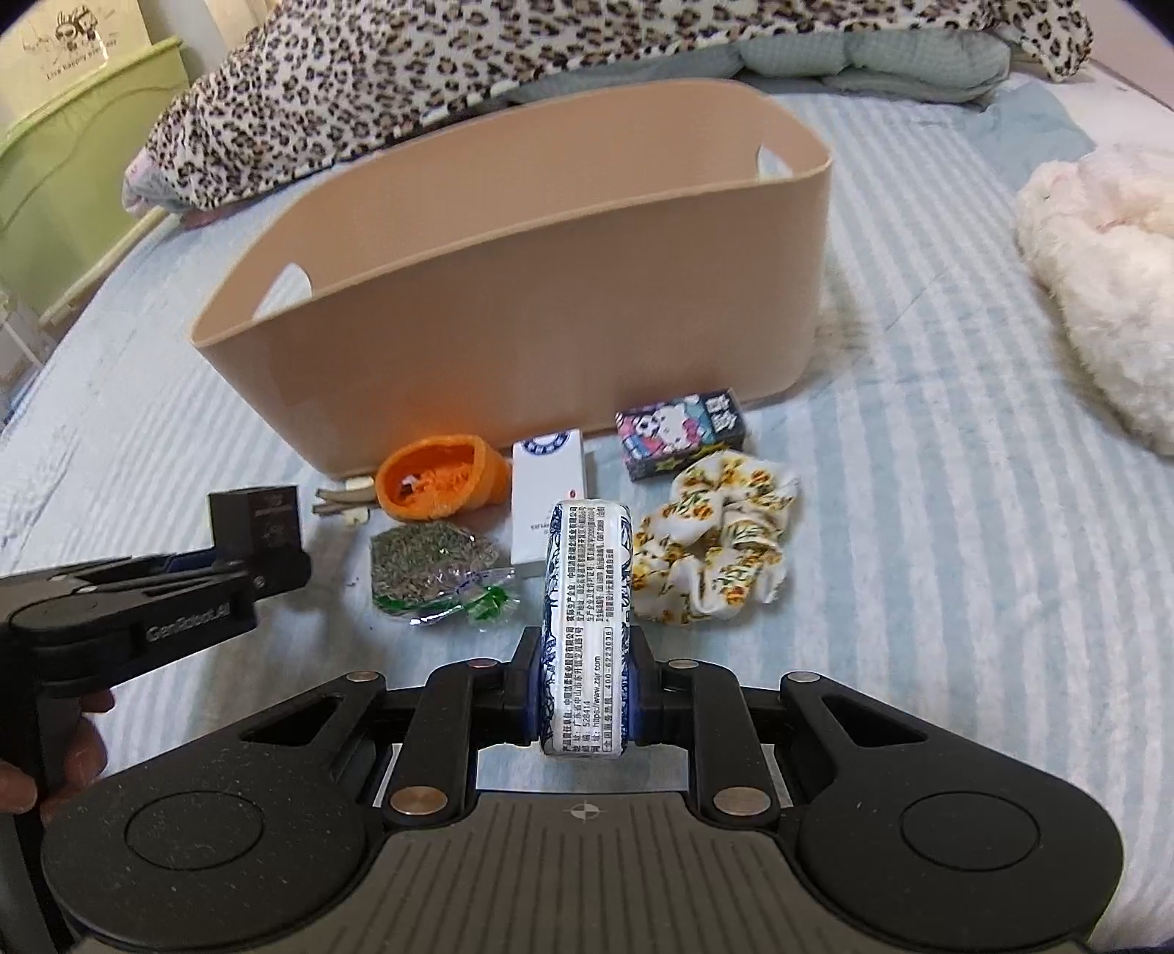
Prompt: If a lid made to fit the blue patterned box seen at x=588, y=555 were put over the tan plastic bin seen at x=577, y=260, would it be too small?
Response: yes

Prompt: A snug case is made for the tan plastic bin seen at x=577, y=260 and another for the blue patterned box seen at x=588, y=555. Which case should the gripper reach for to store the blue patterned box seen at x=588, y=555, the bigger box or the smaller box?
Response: the smaller box

